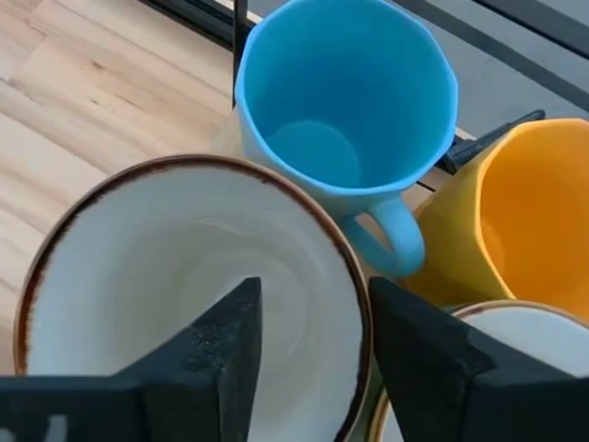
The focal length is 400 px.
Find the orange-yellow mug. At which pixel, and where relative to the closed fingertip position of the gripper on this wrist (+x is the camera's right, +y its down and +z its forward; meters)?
(579, 209), offset (0.124, -0.025, 0.076)

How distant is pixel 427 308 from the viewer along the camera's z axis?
8.5 centimetres

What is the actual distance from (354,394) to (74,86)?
11.56 inches

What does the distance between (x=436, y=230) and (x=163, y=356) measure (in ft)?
0.472

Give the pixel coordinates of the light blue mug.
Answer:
(340, 112)

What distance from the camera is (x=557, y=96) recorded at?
144.3 centimetres

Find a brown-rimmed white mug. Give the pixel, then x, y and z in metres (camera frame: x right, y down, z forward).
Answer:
[180,289], at (-0.034, 0.020, 0.117)

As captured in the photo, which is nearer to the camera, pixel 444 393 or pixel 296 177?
pixel 444 393

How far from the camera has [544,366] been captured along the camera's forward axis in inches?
2.44

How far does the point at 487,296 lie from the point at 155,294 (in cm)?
12.1

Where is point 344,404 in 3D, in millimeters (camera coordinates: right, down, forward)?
(12, 45, 98)

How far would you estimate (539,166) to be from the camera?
18.3 centimetres

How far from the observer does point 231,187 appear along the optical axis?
104mm

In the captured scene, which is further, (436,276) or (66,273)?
(436,276)

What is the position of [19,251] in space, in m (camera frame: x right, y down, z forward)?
(-0.180, 0.020, 0.252)

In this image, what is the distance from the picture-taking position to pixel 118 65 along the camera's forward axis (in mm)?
294

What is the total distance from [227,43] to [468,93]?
1285 millimetres

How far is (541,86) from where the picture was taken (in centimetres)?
144.6

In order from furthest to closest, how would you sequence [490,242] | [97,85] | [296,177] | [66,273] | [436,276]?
[97,85], [490,242], [436,276], [296,177], [66,273]

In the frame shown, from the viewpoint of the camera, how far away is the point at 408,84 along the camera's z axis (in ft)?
0.580
